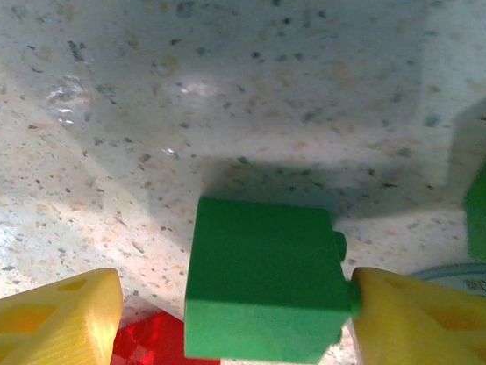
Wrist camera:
Which way should you move, and how far in each direction, so you point directly at the red brick at column 146, row 339? Report lengths in metres. -> left: 0.036 m, then down: 0.056 m
Using the camera on my hand, how far up or down is the loose green brick at column 260, row 272 from where I point? Report lengths in metres. -> up: 0.011 m
Looking down the gripper's axis, how far ahead of the tips is the red brick at column 146, row 339? Report lengths in metres. -> 0.024 m
left/right distance from the fingertips to the loose green brick at column 260, row 272
Report lengths in metres. -> right: 0.006 m
